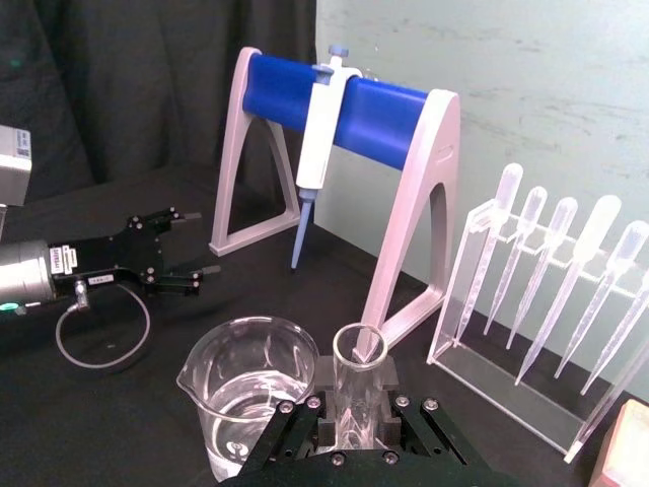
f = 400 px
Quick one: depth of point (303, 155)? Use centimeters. 40.4 centimeters
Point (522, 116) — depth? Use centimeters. 65.8 centimeters
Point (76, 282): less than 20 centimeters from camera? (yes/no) no
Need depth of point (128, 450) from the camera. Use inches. 13.5 inches
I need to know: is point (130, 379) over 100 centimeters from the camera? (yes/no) no
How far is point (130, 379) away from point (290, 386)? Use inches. 6.9 inches
